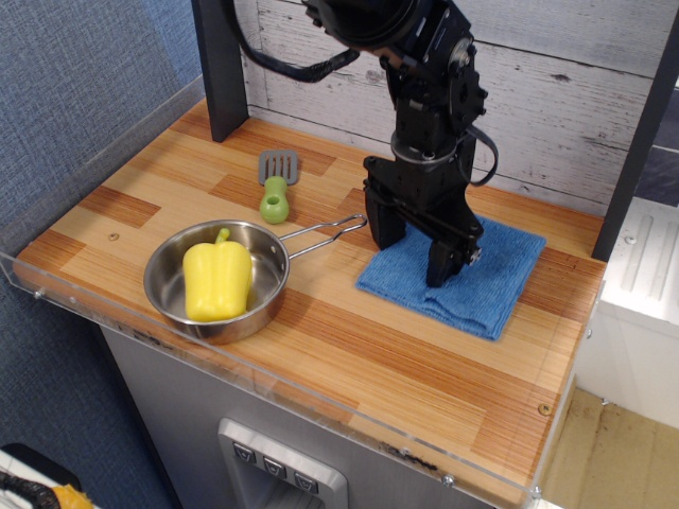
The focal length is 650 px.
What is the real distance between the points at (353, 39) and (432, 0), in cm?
5.1
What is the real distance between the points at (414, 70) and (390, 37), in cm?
4.6
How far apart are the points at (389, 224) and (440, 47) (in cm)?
17.9
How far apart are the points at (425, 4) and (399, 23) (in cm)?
3.9
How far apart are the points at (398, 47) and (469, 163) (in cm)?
13.8
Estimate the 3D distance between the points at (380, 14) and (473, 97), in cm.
12.1
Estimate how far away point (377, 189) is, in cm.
44.7
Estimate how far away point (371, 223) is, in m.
0.47
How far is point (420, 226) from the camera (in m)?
0.43
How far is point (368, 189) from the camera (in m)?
0.45
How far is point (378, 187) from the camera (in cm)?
44.8
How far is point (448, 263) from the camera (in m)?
0.42
